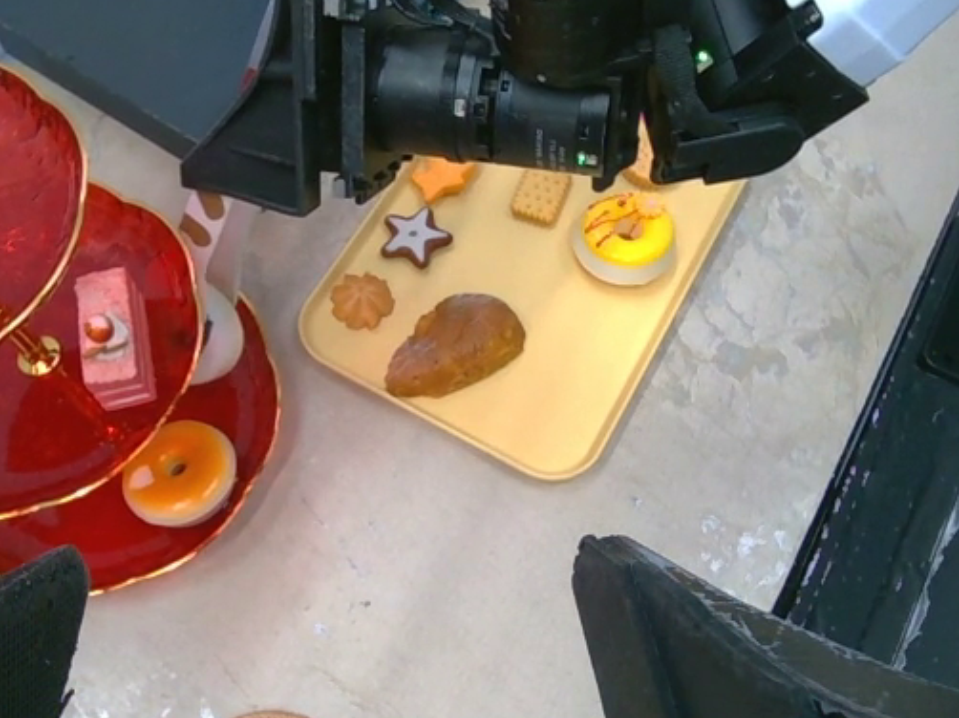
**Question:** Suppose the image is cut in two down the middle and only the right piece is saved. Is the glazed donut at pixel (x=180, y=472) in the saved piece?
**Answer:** No.

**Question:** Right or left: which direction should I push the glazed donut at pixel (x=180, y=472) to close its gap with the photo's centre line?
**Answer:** Right.

